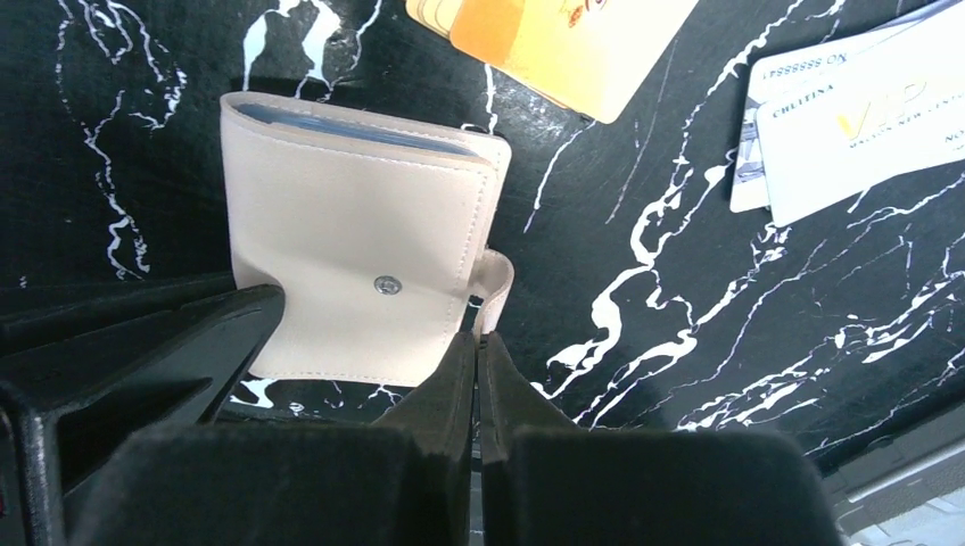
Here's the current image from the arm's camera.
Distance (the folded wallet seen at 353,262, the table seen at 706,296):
146mm
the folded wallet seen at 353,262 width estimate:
78mm
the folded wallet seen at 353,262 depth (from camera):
155mm
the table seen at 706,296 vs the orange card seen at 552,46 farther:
the table
